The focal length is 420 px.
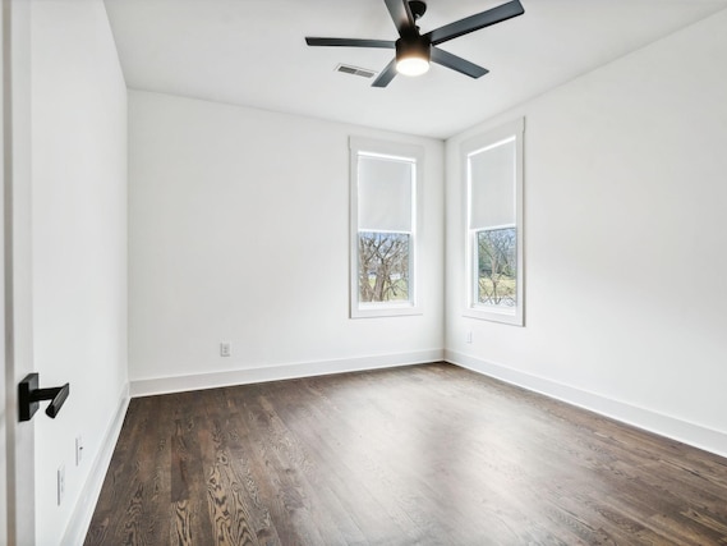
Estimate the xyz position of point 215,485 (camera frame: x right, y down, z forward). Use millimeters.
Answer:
(-784, 1124, 2268)

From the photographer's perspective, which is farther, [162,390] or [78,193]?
[162,390]

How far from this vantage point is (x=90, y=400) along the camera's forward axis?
83.5 inches

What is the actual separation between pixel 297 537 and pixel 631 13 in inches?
138

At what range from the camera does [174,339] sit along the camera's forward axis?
3.94 m

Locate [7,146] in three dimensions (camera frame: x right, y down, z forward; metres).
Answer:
(-0.60, -0.21, 0.73)

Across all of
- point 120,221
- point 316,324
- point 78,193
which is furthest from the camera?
point 316,324

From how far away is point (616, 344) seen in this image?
10.6ft

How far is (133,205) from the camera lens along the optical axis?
3.82 m

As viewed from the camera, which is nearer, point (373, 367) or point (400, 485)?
point (400, 485)

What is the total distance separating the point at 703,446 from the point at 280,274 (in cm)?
364

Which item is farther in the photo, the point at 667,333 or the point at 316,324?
the point at 316,324

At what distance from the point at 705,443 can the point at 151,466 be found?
343 cm

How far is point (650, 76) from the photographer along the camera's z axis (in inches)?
118

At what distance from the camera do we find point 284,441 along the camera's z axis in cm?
282

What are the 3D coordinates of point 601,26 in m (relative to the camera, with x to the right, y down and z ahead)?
(1.57, -1.63, 2.77)

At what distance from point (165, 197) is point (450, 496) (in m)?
3.39

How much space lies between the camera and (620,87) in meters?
3.19

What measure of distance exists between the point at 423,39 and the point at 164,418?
3.22 m

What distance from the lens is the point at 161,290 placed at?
12.8ft

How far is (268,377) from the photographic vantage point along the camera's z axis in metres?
4.29

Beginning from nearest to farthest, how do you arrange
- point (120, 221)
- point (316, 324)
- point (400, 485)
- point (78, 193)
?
point (78, 193), point (400, 485), point (120, 221), point (316, 324)

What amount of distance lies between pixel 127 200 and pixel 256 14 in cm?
201
